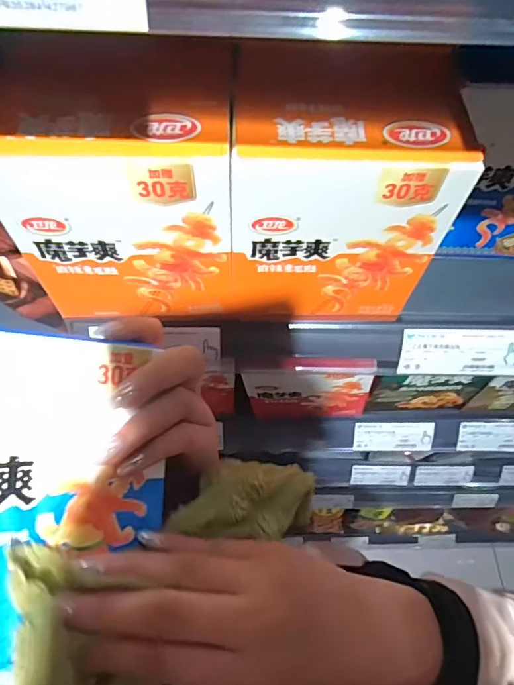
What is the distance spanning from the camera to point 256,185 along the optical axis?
232mm

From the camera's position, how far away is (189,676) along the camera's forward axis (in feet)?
0.61

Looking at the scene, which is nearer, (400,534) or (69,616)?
(69,616)

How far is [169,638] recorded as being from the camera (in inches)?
7.38

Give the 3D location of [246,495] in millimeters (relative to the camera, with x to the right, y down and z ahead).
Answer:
(-6, 80, 244)

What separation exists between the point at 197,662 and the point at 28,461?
0.349 feet

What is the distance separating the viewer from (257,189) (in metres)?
0.23

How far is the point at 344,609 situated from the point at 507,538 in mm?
1268

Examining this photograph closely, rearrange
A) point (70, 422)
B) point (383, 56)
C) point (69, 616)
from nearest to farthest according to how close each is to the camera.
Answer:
point (69, 616) → point (70, 422) → point (383, 56)

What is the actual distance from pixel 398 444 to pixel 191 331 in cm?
34.2

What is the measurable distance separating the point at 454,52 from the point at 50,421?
11.40 inches

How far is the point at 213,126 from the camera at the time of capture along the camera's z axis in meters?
0.23

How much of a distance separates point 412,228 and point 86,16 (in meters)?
0.19

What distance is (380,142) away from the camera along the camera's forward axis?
22.5 cm

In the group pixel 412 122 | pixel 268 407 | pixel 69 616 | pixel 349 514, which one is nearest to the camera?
pixel 69 616

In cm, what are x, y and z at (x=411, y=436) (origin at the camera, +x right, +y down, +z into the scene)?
(18.7, 11.4, 56.6)

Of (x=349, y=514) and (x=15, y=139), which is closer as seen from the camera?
(x=15, y=139)

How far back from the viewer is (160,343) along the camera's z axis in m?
0.27

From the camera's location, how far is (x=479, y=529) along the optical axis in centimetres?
120.9

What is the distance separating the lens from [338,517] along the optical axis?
43.95 inches

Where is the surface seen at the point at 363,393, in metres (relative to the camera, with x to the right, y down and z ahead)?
(0.107, 0.051, 0.470)

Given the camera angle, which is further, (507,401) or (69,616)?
(507,401)

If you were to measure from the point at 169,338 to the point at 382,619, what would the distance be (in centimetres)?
22.0
